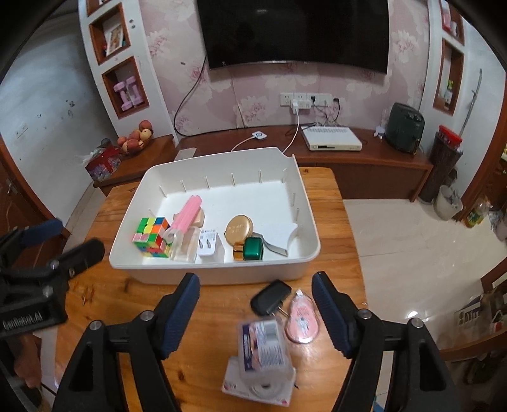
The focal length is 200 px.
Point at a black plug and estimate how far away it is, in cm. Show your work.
Pixel: (271, 297)
Edges: (253, 313), (288, 285)
Apparent size = sqrt((288 - 253)^2 + (313 - 285)^2) = 45 px
Actual size: about 6.1 cm
Depth = focal length * actual size / apparent size = 200 * 6.1 / 45 = 27.1 cm
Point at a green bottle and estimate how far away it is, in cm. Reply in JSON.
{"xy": [253, 249], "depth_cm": 28.3}
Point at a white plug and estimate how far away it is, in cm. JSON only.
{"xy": [208, 242], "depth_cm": 27.7}
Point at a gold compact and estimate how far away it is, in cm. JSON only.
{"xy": [239, 228], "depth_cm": 32.3}
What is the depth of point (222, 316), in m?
0.262
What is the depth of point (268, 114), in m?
1.114
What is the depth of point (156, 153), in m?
0.945
